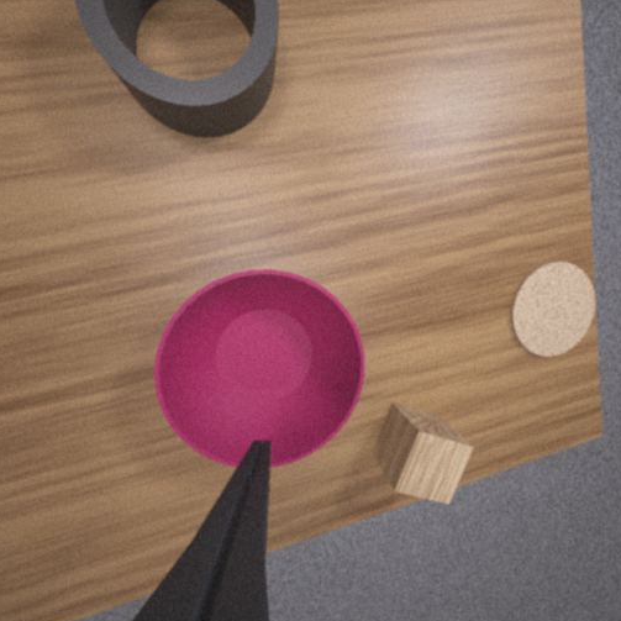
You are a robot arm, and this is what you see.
Measured from the camera, the block seen at (421, 453) is 232 mm away.
Between the coaster seen at (552, 309) and point (619, 195), the one closer to the camera is the coaster seen at (552, 309).
The 3D distance between the coaster seen at (552, 309) and the bowl seen at (259, 367) comes to 265 mm.
